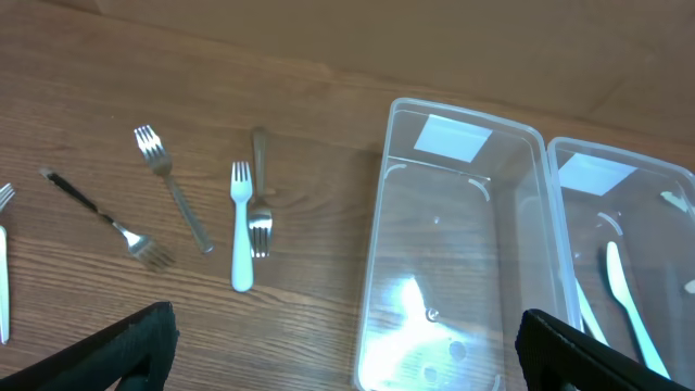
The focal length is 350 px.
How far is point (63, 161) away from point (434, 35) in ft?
1.67

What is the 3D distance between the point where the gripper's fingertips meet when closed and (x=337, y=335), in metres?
0.29

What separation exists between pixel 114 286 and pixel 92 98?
27.3cm

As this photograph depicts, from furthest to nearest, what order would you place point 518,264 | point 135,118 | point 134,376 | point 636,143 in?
1. point 636,143
2. point 135,118
3. point 518,264
4. point 134,376

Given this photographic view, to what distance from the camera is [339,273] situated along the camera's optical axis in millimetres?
395

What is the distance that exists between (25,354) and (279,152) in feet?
1.05

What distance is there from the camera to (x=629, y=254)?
471 millimetres

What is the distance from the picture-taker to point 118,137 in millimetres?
444

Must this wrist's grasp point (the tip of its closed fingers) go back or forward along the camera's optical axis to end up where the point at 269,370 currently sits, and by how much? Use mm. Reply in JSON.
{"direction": "forward", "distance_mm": 240}

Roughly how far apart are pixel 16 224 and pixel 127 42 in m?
0.31

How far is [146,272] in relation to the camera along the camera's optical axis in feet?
1.20

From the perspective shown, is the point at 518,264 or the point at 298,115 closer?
the point at 518,264

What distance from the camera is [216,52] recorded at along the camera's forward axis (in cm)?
54.9

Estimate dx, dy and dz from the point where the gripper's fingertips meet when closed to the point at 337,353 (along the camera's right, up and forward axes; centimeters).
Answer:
(-1.1, -12.3, 25.7)

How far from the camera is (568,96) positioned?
1.845 feet

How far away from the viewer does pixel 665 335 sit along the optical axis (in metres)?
0.42

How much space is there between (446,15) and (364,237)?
1.061 feet

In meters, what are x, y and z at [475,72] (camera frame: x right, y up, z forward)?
(0.197, 0.194, 0.549)

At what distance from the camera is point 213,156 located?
45.0 centimetres

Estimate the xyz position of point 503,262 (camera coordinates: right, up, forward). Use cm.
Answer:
(19.1, -8.1, 43.4)

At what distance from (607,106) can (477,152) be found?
29.1 cm

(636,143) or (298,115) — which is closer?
(298,115)

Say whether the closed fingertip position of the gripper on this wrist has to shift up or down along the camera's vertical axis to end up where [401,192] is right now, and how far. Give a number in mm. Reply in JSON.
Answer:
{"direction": "up", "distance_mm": 39}

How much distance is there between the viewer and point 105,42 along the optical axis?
1.725 ft

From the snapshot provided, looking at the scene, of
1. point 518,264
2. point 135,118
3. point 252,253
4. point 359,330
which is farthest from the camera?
point 135,118

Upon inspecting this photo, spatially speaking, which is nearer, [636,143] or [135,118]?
[135,118]

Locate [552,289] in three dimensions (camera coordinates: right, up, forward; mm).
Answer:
(194, -89, 335)
